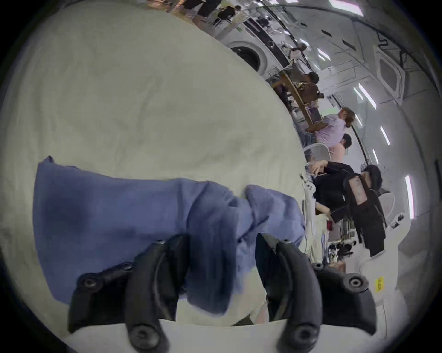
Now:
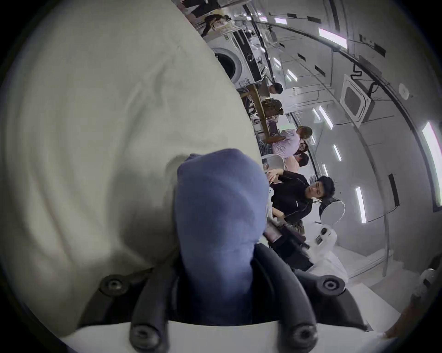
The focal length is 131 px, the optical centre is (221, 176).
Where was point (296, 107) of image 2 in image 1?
[336, 88]
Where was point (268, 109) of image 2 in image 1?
[304, 95]
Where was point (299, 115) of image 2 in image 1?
[341, 96]
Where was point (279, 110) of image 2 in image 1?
[316, 94]
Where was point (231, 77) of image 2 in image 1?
[257, 68]
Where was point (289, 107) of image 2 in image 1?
[329, 89]
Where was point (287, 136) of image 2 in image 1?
[329, 122]
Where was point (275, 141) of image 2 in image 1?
[318, 129]
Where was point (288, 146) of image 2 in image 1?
[332, 133]
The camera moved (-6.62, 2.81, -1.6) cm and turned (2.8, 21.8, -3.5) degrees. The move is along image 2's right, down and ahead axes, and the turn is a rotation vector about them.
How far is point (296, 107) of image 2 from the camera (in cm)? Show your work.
Same point in image 1: (336, 88)
Lens distortion: too large to triangulate
Depth ~ 560.3 cm
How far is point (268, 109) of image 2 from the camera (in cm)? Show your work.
Same point in image 1: (304, 95)
Lens distortion: too large to triangulate
Depth ~ 141.1 cm
